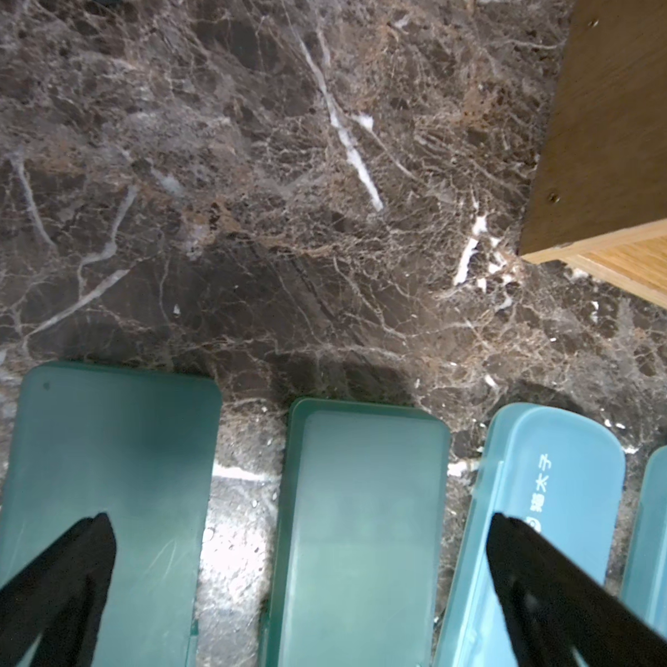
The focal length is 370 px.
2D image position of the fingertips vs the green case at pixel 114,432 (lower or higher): lower
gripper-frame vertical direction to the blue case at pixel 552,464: down
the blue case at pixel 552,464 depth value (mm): 182
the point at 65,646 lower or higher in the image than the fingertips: lower
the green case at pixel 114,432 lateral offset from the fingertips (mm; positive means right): -69
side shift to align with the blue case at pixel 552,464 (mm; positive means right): 119
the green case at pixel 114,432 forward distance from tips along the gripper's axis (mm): 40
